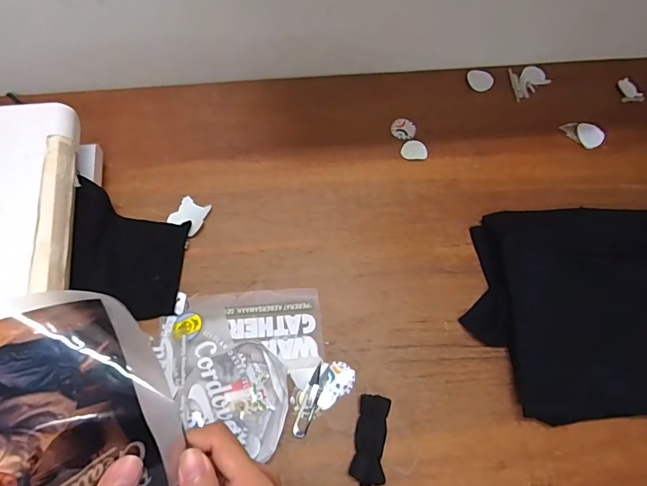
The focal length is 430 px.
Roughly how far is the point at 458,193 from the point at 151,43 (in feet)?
2.40

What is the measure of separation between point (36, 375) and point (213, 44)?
91.0 cm

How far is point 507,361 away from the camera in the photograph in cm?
77.2

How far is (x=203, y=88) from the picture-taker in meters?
0.99

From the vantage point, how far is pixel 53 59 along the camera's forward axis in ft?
2.87

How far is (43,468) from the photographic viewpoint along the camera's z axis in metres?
0.22

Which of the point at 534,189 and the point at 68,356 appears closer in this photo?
the point at 68,356

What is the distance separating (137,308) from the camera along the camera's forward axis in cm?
72.0

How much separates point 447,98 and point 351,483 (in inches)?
32.68

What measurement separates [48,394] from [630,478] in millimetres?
845

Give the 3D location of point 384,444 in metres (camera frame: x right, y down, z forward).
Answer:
(0.097, 0.321, 0.692)

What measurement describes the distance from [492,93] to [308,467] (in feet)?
2.93

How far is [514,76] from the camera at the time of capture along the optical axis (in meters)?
1.05

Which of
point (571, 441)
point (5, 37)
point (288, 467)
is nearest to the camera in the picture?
point (288, 467)

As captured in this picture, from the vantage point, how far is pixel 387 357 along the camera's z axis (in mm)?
756

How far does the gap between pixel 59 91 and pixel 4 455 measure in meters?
0.95

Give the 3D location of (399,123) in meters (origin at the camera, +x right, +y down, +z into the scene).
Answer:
(0.169, -0.268, 0.972)

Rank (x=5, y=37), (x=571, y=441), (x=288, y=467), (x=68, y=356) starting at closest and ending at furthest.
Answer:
(x=68, y=356)
(x=288, y=467)
(x=571, y=441)
(x=5, y=37)

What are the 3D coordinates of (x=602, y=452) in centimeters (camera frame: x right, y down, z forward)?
(45.0, 33.8, 72.4)

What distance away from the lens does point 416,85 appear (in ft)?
3.42

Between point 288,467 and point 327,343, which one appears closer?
point 288,467

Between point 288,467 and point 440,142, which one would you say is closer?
point 288,467

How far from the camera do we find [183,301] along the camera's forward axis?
75.7 centimetres
